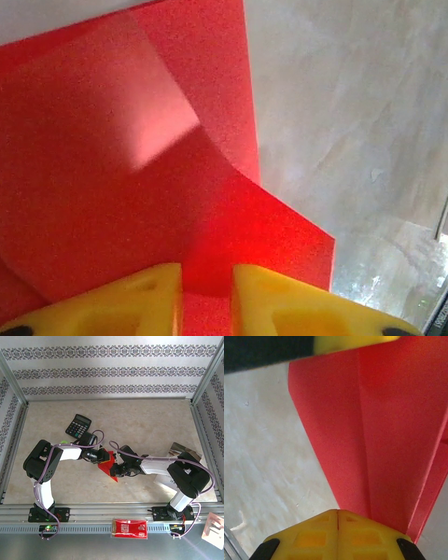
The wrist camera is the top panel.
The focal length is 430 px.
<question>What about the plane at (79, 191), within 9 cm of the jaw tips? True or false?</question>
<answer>true</answer>
